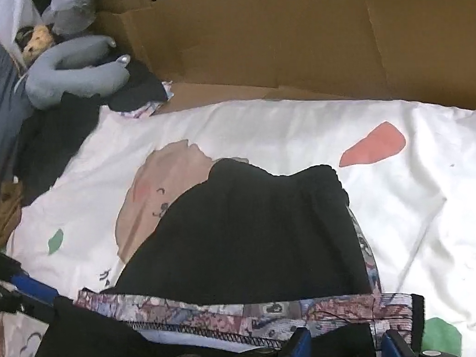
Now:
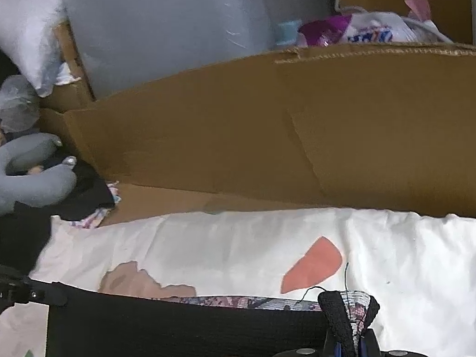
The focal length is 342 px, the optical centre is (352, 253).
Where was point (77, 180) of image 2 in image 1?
[130, 77]
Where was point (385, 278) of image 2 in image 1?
[449, 161]
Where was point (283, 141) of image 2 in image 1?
[354, 32]
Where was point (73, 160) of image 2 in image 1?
[127, 58]
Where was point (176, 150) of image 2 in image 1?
[238, 44]
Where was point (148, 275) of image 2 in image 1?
[199, 149]
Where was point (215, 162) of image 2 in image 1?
[279, 54]
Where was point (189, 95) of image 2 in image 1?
out of view
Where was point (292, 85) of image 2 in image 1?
out of view
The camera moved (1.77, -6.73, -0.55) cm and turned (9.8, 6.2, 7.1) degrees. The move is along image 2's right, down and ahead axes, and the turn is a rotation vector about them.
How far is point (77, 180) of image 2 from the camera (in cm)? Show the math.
Same point in image 1: (130, 77)
Lens distortion: too large to triangulate
Estimated depth ≈ 57.0 cm
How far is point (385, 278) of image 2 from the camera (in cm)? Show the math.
Same point in image 1: (449, 161)
Lens distortion: too large to triangulate
Estimated depth ≈ 33.7 cm
